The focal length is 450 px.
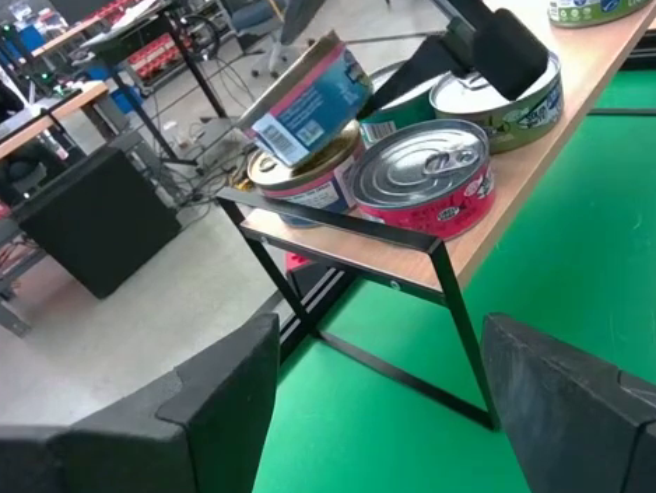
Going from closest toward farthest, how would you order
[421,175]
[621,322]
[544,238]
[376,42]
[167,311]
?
1. [421,175]
2. [621,322]
3. [544,238]
4. [167,311]
5. [376,42]

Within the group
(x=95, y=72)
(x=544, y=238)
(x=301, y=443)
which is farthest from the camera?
(x=95, y=72)

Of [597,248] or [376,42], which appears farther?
[376,42]

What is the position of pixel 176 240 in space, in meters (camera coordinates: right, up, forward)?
(-0.847, 0.035, 2.569)

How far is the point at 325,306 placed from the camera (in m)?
0.466

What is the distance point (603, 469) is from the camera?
6.2cm

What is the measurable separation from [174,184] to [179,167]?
40.1cm

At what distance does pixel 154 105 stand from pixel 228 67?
792 mm

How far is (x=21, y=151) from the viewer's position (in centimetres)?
302.2

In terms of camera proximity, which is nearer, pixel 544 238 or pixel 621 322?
pixel 621 322

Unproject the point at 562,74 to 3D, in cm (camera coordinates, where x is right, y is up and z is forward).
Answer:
(17.5, 12.7, 33.0)

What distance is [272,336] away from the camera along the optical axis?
0.306 ft

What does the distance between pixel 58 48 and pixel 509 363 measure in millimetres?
3811

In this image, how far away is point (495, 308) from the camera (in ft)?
1.266

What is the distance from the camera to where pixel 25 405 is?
2.023 meters

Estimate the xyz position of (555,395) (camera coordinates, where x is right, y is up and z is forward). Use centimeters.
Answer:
(3.8, -2.5, 7.4)

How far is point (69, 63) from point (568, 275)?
3.395m

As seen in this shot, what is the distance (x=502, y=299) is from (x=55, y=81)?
10.219 ft

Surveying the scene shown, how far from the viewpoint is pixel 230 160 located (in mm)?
3053

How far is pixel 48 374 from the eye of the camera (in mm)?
2118

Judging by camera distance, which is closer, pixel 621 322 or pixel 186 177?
pixel 621 322

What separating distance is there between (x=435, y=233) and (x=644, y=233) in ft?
0.816

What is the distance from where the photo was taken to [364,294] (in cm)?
46.3
